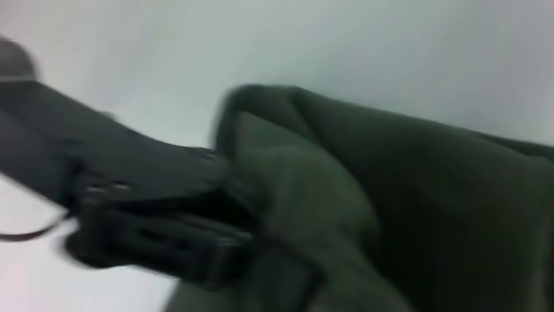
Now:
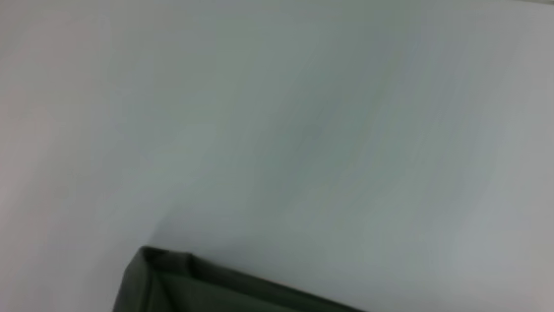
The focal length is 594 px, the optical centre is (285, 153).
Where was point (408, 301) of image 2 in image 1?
[533, 125]
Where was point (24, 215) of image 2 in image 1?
[163, 51]
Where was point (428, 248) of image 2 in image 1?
out of view
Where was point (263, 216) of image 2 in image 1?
[388, 48]
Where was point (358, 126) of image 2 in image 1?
out of view
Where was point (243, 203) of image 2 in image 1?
[369, 37]
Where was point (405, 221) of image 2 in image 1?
[537, 51]
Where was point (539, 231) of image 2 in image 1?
out of view
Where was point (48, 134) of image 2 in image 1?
out of view
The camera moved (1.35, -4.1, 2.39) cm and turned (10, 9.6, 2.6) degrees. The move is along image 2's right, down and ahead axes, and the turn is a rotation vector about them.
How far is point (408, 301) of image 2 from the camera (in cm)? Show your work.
In image 1: (533, 125)
Lens distortion: small
Without the rotation = (533, 125) rotated by (-10, -9.6, -2.6) degrees = (424, 219)
Shift in y = 219 - 301 = -82 px
Pixels from centre = 219 - 153 = 66 px
Depth = (focal length × move down - pixels from centre × move ahead) / shift = (594 × (-4.1) - 66 × 2.39) / (-82) = (-2435.4 - 157.74) / (-82) = -2593.14 / (-82) = 31.6 cm
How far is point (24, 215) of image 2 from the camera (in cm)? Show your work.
In image 1: (163, 51)
Lens distortion: small
Without the rotation = (163, 51) rotated by (-10, -9.6, -2.6) degrees = (55, 162)
Shift in y = 162 - 215 = -53 px
Pixels from centre = 162 - 153 = 9 px
Depth = (focal length × move down - pixels from centre × move ahead) / shift = (594 × (-4.1) - 9 × 2.39) / (-53) = (-2435.4 - 21.51) / (-53) = -2456.91 / (-53) = 46.4 cm
